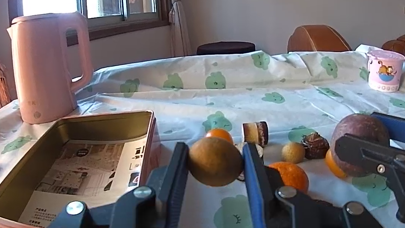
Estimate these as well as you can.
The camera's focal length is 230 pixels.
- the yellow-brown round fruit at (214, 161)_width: 2.6 centimeters
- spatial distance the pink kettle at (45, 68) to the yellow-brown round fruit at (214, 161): 41.7 centimeters
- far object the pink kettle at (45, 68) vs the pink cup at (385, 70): The pink cup
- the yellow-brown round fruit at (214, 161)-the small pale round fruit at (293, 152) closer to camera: The yellow-brown round fruit
